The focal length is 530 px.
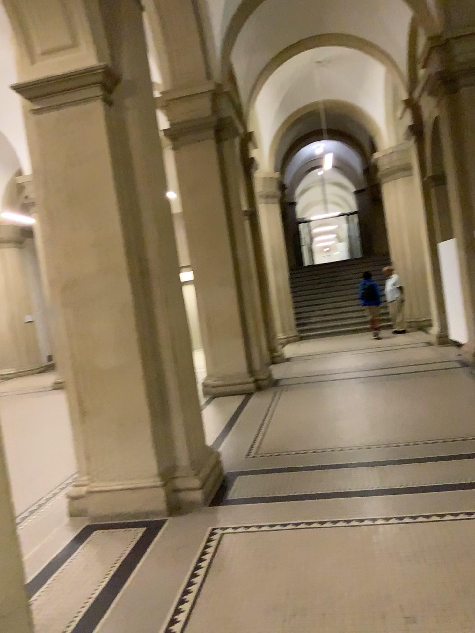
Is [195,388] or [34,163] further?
[195,388]

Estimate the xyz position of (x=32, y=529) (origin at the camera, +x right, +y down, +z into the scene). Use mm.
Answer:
(-1488, 1548, 3793)

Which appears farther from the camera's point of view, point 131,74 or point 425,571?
point 131,74

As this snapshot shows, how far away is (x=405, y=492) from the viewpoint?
3.61 metres

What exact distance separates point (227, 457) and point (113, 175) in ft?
8.84

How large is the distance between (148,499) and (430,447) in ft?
7.68

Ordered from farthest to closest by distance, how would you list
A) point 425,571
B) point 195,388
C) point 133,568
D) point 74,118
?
1. point 195,388
2. point 74,118
3. point 133,568
4. point 425,571

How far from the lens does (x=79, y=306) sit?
3.85 metres

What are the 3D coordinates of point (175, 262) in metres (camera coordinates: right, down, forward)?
(-0.51, -0.42, 4.24)

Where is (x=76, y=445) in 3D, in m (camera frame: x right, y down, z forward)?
(-1.23, 0.99, 3.99)

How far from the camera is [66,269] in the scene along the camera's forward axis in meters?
3.86

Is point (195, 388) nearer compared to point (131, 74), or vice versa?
point (131, 74)

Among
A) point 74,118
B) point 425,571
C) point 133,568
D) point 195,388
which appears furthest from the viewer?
point 195,388

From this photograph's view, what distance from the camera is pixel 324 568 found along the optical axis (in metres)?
2.77

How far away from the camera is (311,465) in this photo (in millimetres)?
4449

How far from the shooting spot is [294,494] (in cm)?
386

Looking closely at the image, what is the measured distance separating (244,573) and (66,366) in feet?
6.57

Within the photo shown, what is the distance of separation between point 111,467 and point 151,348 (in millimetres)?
920

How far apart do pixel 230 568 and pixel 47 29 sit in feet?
12.2

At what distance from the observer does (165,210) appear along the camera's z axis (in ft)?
13.4

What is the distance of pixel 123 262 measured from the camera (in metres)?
3.81

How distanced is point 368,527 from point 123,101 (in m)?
3.36

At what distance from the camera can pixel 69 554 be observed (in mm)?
3391
